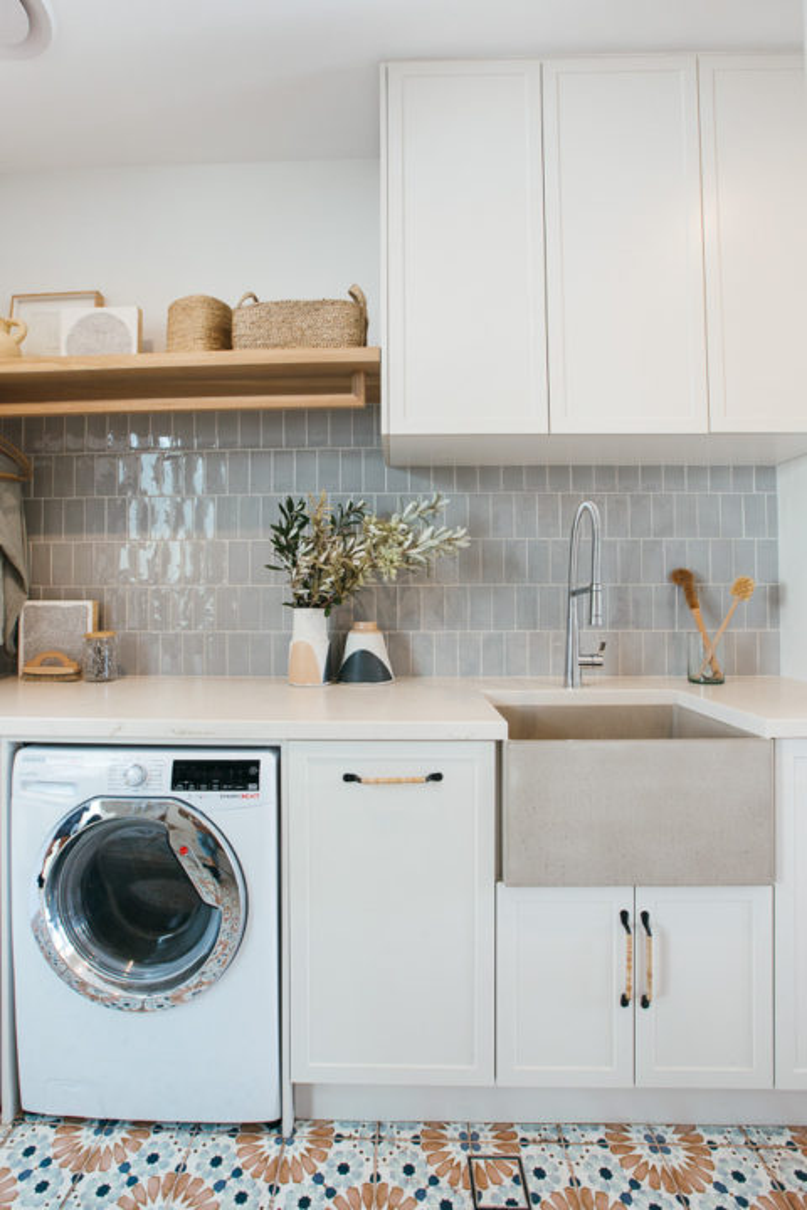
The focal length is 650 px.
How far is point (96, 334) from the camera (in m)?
1.949
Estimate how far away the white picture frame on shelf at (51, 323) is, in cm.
209.0
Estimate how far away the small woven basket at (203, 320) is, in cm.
188.5
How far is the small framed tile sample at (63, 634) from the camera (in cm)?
210.0
